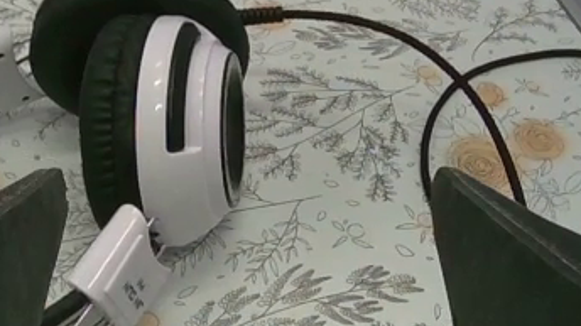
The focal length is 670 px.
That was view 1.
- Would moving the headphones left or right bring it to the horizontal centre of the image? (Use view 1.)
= right
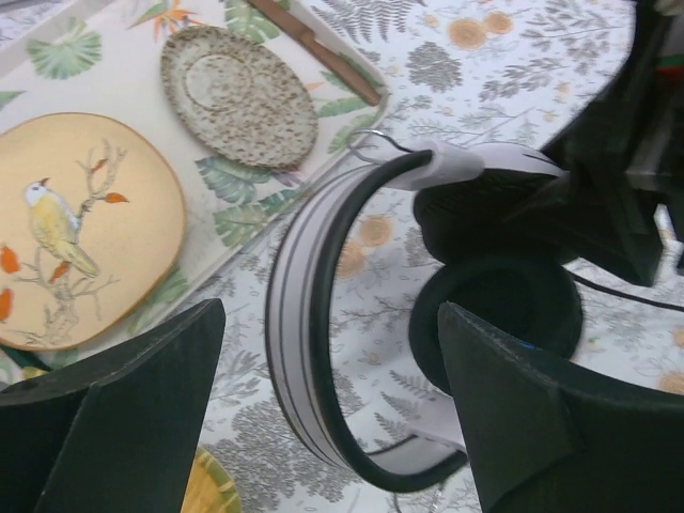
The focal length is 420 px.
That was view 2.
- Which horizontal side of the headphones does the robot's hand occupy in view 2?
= left
